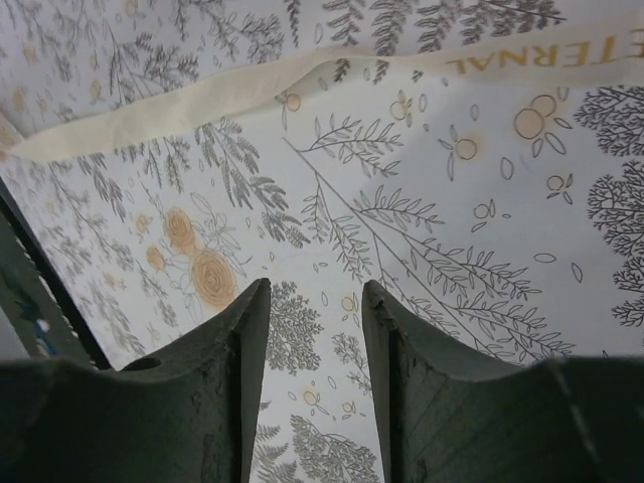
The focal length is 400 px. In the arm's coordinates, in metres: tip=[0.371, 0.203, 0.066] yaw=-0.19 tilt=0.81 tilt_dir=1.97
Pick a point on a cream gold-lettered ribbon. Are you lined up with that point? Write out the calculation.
Cream gold-lettered ribbon: pixel (602, 52)
Going straight down, the gripper lands at: (370, 256)
Gap right in the picture ≈ 0.084 m
Gap up in the picture ≈ 0.083 m
Picture right, in the arm's axes = (cos(yaw), sin(yaw)) = (cos(-0.19), sin(-0.19)) = (0.982, -0.189)
Picture up, in the arm's axes = (-sin(yaw), cos(yaw)) = (0.189, 0.982)
Move = gap right × picture right + gap up × picture up = 0.084 × (0.982, -0.189) + 0.083 × (0.189, 0.982) = (0.098, 0.066) m
New position = tip + move = (0.371, 0.203) + (0.098, 0.066) = (0.469, 0.269) m
Length of the move = √(0.098² + 0.066²) = 0.118 m
Lined up (within 0.02 m)? 0.118 ≥ 0.02, so no
